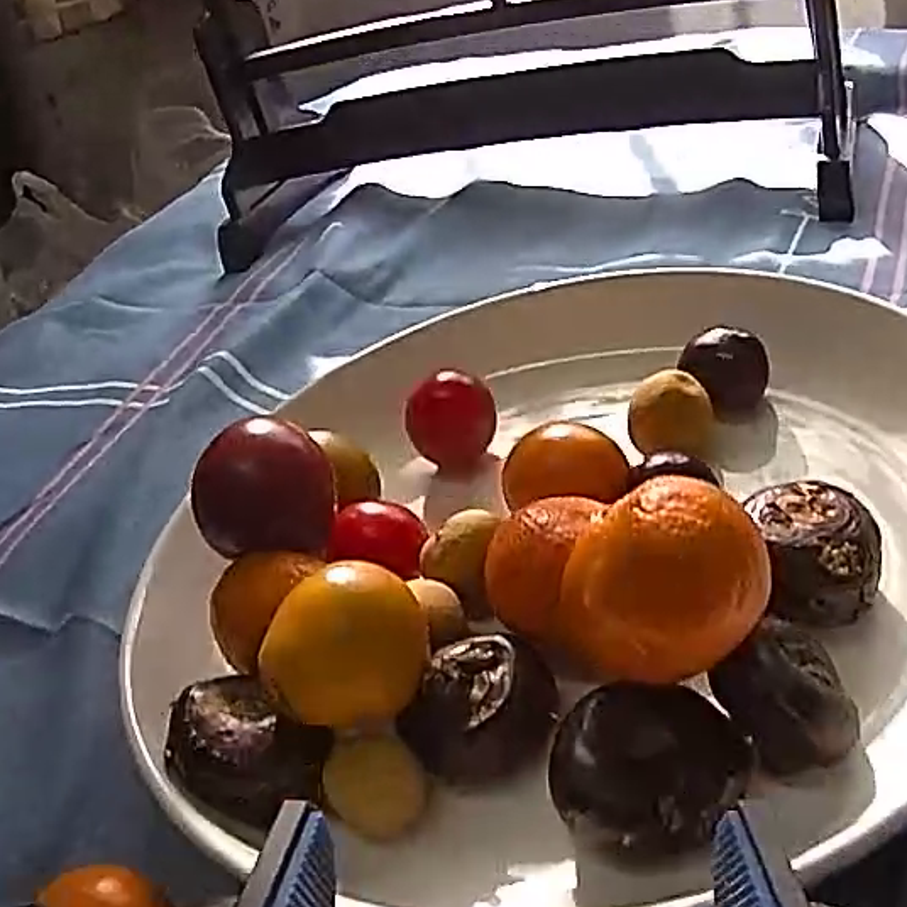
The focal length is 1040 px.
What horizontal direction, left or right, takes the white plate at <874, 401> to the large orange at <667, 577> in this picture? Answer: left
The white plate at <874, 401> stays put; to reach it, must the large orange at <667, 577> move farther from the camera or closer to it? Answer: farther
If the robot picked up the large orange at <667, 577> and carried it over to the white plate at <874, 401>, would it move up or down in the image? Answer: up
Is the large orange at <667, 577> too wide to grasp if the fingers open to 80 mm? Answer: no
